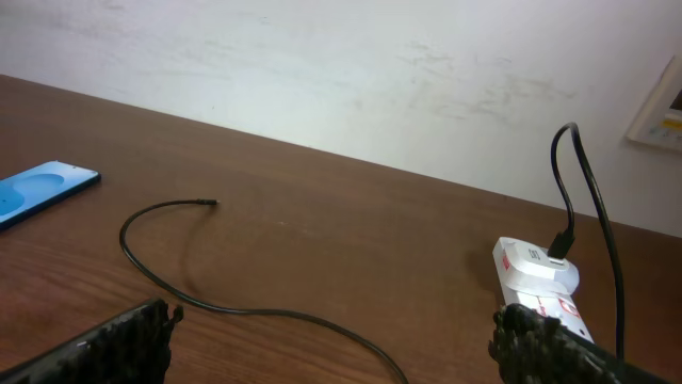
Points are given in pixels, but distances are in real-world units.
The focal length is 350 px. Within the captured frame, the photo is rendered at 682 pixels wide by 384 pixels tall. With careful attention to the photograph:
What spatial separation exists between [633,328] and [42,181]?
68.1cm

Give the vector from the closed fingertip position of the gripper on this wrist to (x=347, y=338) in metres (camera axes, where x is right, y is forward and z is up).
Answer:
(0.009, 0.200, -0.091)

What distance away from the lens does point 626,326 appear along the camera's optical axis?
36.9cm

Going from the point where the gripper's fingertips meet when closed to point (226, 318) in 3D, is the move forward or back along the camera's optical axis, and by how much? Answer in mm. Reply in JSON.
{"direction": "forward", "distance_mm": 196}

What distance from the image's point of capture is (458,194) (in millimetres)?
580

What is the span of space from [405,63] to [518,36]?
0.539 feet

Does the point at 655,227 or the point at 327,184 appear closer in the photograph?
the point at 327,184

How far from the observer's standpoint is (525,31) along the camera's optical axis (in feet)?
1.62

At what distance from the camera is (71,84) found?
68.0 centimetres

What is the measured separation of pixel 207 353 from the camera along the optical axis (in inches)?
10.27

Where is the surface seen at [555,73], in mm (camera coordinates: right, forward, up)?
(324, 510, 175)

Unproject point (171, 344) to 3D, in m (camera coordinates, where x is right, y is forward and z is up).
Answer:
(-0.128, 0.263, -0.117)

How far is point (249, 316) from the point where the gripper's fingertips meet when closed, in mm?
228

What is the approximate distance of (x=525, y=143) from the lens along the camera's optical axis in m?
0.56

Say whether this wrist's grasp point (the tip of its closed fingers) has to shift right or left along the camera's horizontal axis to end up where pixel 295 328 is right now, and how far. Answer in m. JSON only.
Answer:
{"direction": "left", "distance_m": 0.036}

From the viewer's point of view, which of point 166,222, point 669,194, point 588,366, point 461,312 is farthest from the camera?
point 669,194

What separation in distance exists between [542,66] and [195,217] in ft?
1.74

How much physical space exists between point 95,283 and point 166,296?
0.207ft

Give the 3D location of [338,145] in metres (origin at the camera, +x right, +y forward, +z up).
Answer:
(0.001, 0.631, 0.083)

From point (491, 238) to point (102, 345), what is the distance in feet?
1.59

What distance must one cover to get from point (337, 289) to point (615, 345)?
0.28 metres

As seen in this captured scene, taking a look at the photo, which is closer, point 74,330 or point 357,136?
point 74,330

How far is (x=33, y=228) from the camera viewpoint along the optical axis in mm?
343

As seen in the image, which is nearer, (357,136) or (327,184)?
(327,184)

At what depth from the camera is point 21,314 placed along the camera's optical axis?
263 mm

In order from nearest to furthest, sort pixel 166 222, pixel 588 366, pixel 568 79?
pixel 588 366 → pixel 166 222 → pixel 568 79

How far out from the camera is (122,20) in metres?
0.61
